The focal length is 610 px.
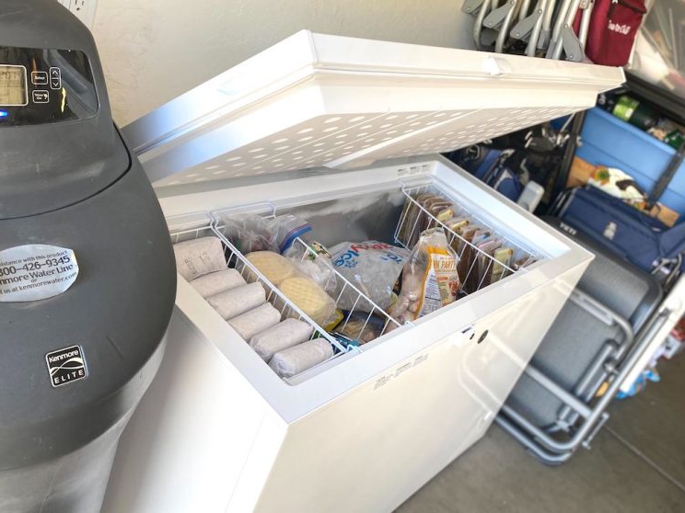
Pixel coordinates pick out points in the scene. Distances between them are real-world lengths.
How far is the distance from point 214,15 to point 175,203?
1.41 ft

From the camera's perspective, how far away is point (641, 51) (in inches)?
87.3

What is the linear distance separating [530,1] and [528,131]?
0.53 metres

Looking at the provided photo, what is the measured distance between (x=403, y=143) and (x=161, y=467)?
2.78ft

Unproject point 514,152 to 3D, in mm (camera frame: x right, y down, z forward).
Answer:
(658, -400, 2296)

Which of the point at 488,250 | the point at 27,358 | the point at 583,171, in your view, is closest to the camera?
the point at 27,358

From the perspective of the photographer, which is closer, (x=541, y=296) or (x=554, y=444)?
(x=541, y=296)

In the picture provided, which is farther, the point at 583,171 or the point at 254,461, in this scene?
the point at 583,171

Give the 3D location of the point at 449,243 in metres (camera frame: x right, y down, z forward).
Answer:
(0.30, -0.04, 1.70)

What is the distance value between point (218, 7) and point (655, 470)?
7.87 feet

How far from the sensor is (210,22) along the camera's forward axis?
1.30 m

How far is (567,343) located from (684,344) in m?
1.45

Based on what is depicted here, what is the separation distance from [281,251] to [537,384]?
4.42 feet

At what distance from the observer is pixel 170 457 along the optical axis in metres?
1.09

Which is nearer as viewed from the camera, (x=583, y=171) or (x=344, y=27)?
(x=344, y=27)

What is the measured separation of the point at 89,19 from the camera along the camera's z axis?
3.67 feet

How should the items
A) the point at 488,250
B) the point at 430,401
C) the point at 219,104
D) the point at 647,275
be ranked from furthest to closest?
the point at 647,275 > the point at 488,250 > the point at 430,401 > the point at 219,104

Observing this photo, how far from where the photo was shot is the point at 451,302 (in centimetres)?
137

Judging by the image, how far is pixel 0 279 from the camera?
61cm

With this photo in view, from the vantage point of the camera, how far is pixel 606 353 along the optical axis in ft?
6.73

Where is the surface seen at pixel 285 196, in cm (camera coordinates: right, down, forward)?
(-13, -14, 140)

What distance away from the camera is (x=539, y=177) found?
2407 millimetres

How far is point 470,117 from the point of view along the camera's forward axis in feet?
4.19
